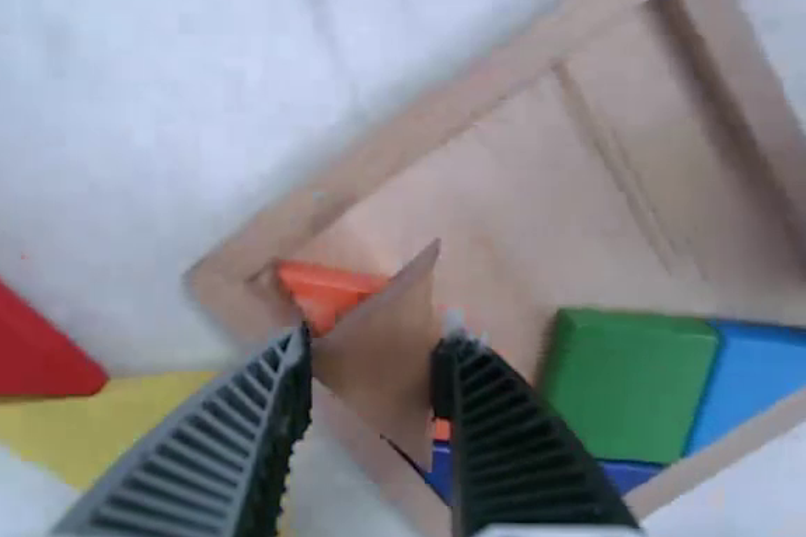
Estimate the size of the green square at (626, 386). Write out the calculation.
True size ≈ 3.7 cm
Endpoints: (543, 377), (699, 394)
Size in the image = √((699 - 543)² + (394 - 377)²) = 157 px
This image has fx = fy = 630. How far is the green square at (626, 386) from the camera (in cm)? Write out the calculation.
Depth = focal length · true size / size in the image = 630 · 3.7 / 157 = 14.8 cm
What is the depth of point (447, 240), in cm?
14.6
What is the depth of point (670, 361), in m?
0.147
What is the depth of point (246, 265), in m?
0.144
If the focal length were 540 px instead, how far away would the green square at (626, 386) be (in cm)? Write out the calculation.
Depth = focal length · true size / size in the image = 540 · 3.7 / 157 = 12.7 cm
